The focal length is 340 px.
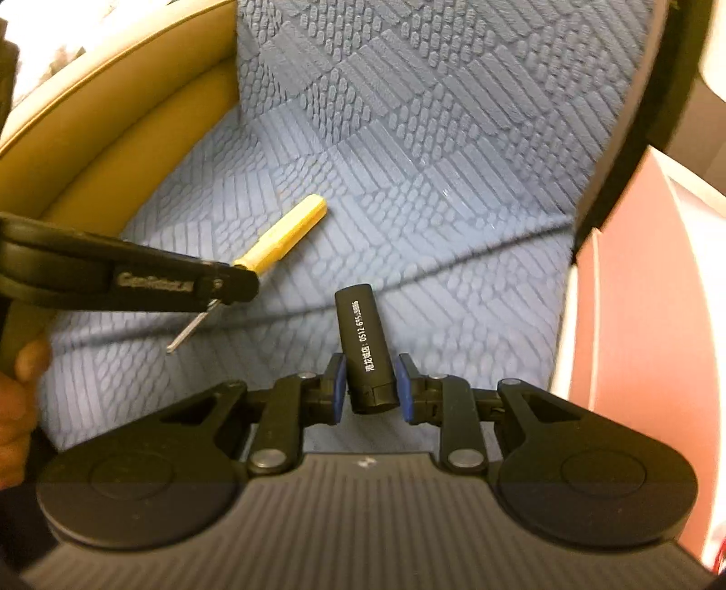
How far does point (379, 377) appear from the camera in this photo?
134mm

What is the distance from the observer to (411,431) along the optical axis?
6.45 inches

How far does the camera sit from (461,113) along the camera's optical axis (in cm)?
22.0

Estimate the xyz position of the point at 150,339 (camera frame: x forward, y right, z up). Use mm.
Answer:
(186, -147, -36)

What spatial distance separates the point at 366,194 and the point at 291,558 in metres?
0.259

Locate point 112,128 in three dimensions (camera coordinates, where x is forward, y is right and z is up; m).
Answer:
(0.196, -0.219, 0.134)

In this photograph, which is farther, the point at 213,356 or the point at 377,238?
the point at 377,238

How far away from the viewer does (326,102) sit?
25.9 centimetres

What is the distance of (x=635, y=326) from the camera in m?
0.122

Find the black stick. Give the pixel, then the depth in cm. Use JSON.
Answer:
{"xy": [365, 336], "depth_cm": 14.6}

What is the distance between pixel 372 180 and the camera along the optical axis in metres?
0.272

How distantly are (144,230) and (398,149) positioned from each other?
0.235 metres

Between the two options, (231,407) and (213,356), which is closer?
(231,407)

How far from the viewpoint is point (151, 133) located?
9.70 inches

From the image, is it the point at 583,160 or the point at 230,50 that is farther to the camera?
the point at 230,50

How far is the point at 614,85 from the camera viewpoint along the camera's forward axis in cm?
14.2

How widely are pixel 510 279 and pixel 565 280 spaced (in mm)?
50

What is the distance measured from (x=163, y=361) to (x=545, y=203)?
0.970 ft
